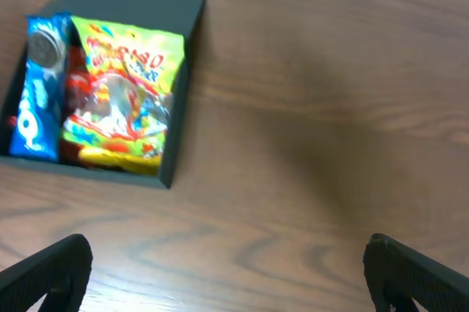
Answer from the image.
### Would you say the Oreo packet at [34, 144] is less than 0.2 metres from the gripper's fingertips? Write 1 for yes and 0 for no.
0

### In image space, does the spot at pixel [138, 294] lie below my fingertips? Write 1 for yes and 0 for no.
1

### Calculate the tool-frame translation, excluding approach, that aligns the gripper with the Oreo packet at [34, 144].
left: 0.210 metres and down: 0.050 metres

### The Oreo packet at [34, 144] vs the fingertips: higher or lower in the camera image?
higher

